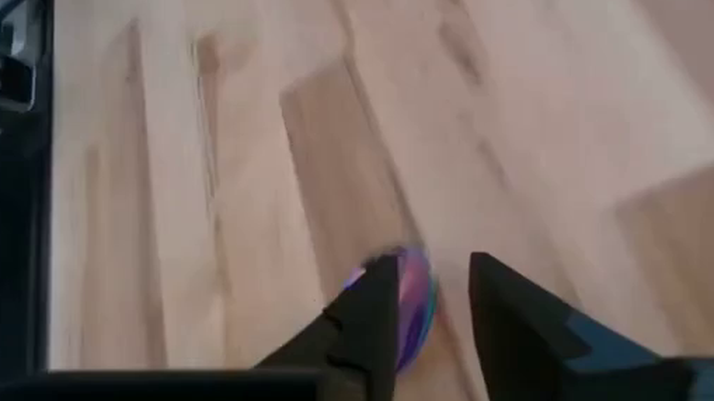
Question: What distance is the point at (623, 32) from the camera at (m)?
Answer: 0.128 metres

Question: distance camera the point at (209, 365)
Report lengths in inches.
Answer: 7.5 inches

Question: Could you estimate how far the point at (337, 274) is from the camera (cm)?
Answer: 16.6 centimetres

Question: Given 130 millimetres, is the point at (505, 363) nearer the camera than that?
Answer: yes

